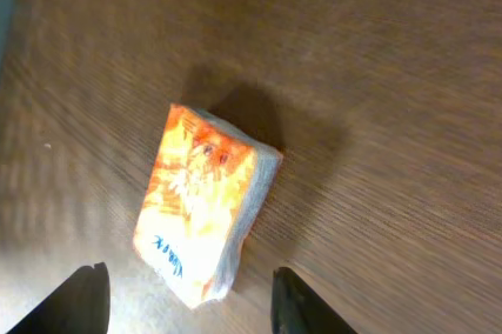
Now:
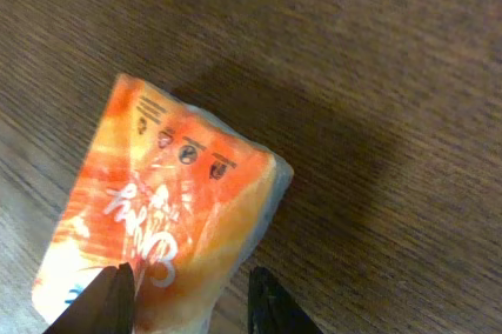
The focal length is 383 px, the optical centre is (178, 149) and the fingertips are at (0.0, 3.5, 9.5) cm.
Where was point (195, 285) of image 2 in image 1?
[217, 226]
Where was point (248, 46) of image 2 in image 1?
[254, 74]
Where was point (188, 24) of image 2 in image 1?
[217, 61]
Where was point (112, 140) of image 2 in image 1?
[170, 144]
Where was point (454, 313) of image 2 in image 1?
[385, 241]
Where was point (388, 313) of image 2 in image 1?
[347, 244]
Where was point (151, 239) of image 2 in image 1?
[192, 201]
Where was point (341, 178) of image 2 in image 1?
[313, 158]
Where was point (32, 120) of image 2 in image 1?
[128, 133]
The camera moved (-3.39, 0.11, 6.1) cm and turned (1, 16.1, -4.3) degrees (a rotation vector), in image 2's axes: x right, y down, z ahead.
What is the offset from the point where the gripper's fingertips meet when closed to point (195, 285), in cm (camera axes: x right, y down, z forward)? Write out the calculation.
Same point in image 1: (217, 226)
Lens distortion: small
Without the rotation = (217, 226) rotated by (-1, -16.1, 4.3) degrees = (102, 233)
Shift in x = 102 - 195 = -93 px
Pixels from centre = 102 - 178 = -76 px
Depth = (focal length · move right - pixels from centre · move ahead) / shift = (383 · (-3.39) - (-76) · 6.1) / (-93) = (-1298.37 - (-463.6)) / (-93) = -834.77 / (-93) = 9.0 cm
Right of the camera = (x - centre x) · depth / focal length = (195 - 178) · 9.0 / 383 = 0.4 cm
Down from the camera = (y - centre y) · depth / focal length = (285 - 149) · 9.0 / 383 = 3.2 cm
Offset = (right, down, depth) - fingertips = (0.4, 3.2, 9.0) - (0.0, 3.5, 9.5) = (0.4, -0.3, -0.5) cm
Between the fingers? yes
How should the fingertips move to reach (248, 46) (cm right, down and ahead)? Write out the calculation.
Same point in image 1: (254, 74)
Lens distortion: small
Without the rotation = (254, 74) rotated by (-1, -16.1, 4.3) degrees = (150, 84)
Shift in x = 150 - 248 = -98 px
Pixels from centre = 150 - 178 = -28 px
Depth = (focal length · move right - pixels from centre · move ahead) / shift = (383 · (-3.39) - (-28) · 6.1) / (-98) = (-1298.37 - (-170.8)) / (-98) = -1127.57 / (-98) = 11.5 cm
Right of the camera = (x - centre x) · depth / focal length = (248 - 178) · 11.5 / 383 = 2.1 cm
Down from the camera = (y - centre y) · depth / focal length = (46 - 149) · 11.5 / 383 = -3.1 cm
Offset = (right, down, depth) - fingertips = (2.1, -3.1, 11.5) - (0.0, 3.5, 9.5) = (2.1, -6.6, 2.0) cm
Between the fingers? no
